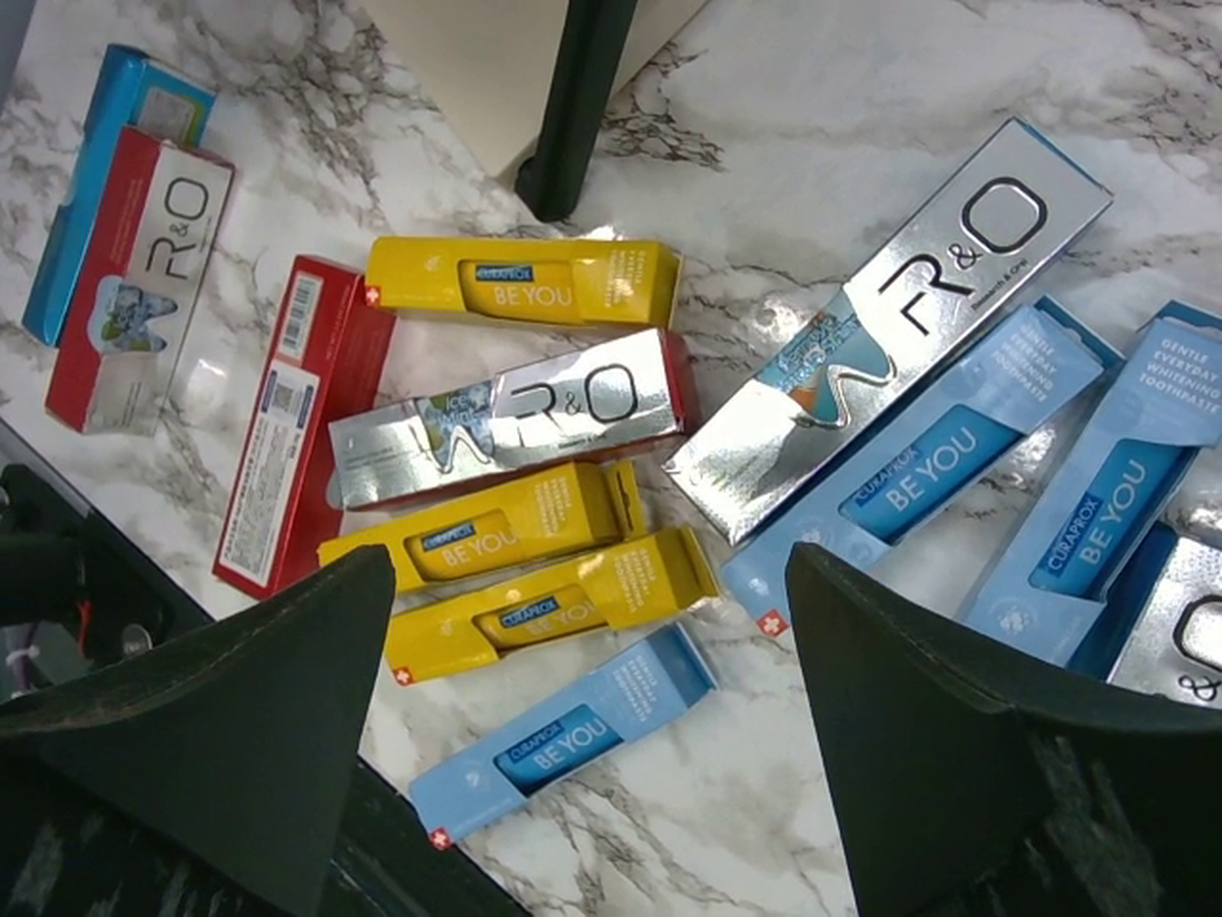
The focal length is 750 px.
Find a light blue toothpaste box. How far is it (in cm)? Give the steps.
Location: (1028, 367)
Endpoints: (745, 606), (1080, 325)
Apparent size = √((1080 − 745)² + (606 − 325)²) = 437 px
Physical size ≈ 16.6 cm
Distance from the camera = focal length × physical size / apparent size = 750 × 16.6 / 437 = 28.5 cm
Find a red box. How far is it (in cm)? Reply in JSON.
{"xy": [329, 354], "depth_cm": 38.9}
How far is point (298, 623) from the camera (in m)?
0.104
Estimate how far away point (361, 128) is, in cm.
43.1
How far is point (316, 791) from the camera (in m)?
0.111
